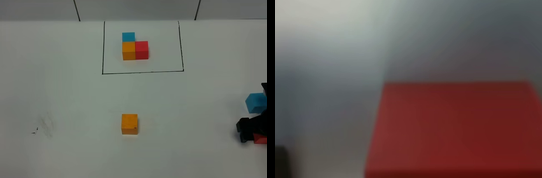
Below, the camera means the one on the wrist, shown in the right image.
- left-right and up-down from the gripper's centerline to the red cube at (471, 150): 4 mm right; 23 mm up.
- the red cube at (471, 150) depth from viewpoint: 87 mm.
